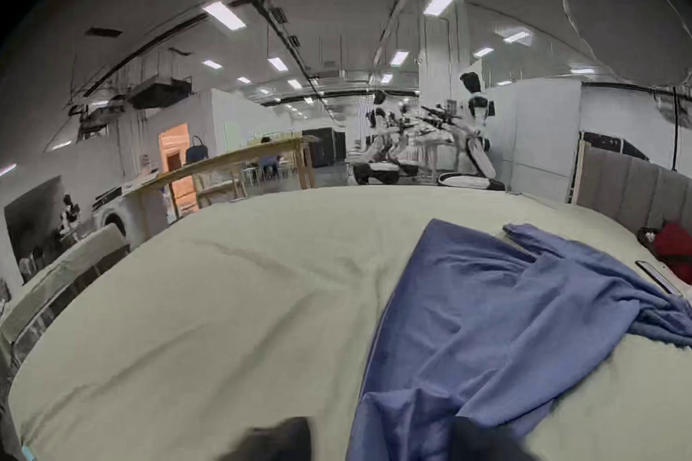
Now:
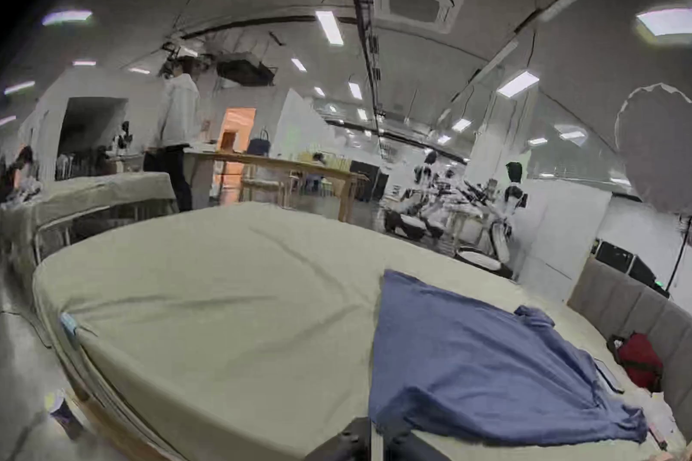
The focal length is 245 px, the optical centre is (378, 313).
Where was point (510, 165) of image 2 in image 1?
[464, 77]
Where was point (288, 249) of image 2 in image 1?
[227, 247]
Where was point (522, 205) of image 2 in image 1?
[492, 114]
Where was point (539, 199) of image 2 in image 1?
[506, 105]
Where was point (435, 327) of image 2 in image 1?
[447, 284]
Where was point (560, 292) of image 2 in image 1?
[559, 192]
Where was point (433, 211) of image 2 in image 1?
[401, 150]
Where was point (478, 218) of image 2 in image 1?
[449, 142]
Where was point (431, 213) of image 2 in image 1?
[400, 152]
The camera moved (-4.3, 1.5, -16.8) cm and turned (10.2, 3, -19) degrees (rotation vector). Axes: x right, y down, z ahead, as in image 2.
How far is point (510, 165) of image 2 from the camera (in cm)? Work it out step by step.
Match in image 1: (464, 77)
Lens distortion: too large to triangulate
Depth by eye ≈ 220.2 cm
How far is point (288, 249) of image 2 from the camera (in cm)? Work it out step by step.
Match in image 1: (227, 247)
Lens distortion: too large to triangulate
Depth by eye ≈ 60.3 cm
